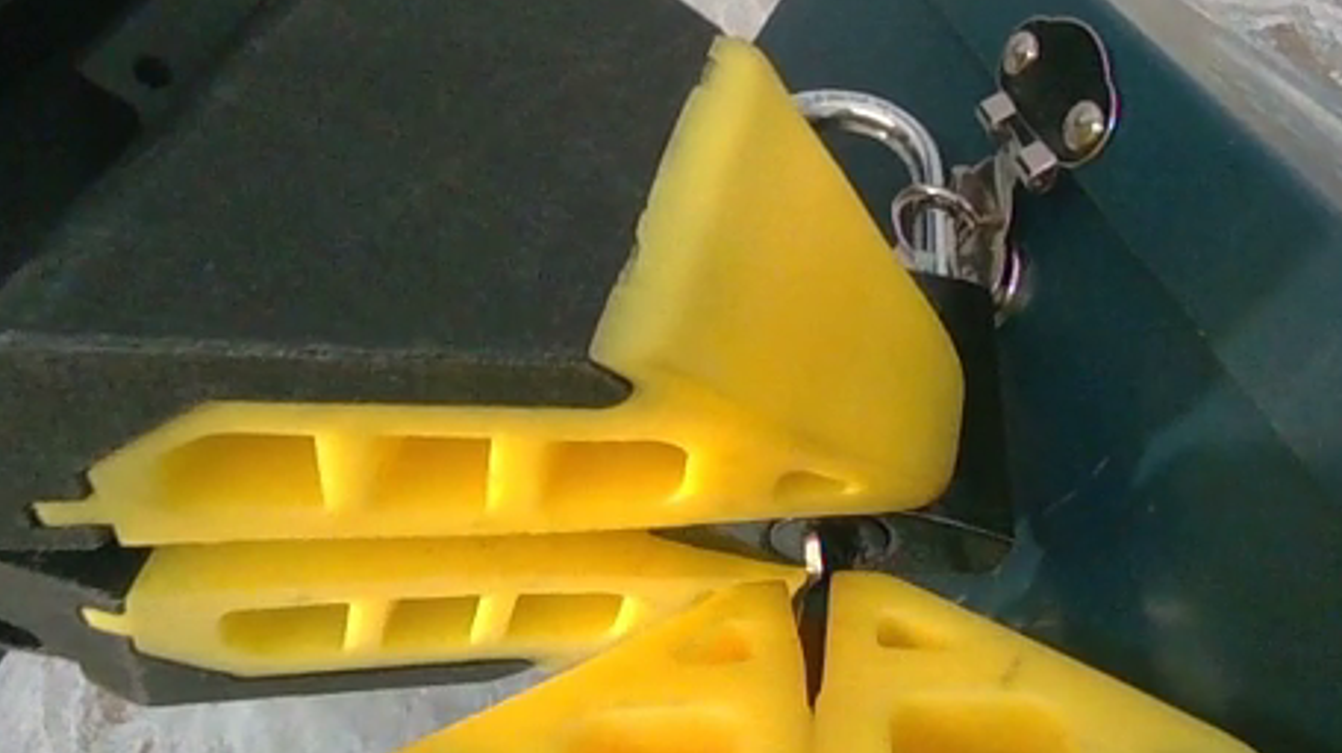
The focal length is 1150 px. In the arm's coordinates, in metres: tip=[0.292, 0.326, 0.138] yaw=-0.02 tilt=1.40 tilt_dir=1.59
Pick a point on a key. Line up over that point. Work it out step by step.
Key: pixel (810, 551)
Where the gripper would land: (814, 647)
Offset right in the picture ≈ 0.000 m
Offset up in the picture ≈ 0.009 m
Picture right, in the arm's axes = (cos(yaw), sin(yaw)) = (cos(-0.02), sin(-0.02)) = (1.000, -0.020)
Picture up, in the arm's axes = (-sin(yaw), cos(yaw)) = (0.020, 1.000)
Move = offset right * picture right + offset up * picture up = 0.000 * (1.000, -0.020) + 0.009 * (0.020, 1.000) = (0.000, 0.009) m
Goal = tip + move = (0.292, 0.326) + (0.000, 0.009) = (0.292, 0.335) m
Length of the move = sqrt(0.000^2 + 0.009^2) = 0.009 m
Already lined up (within 0.02 m)? 0.009 < 0.02, so yes
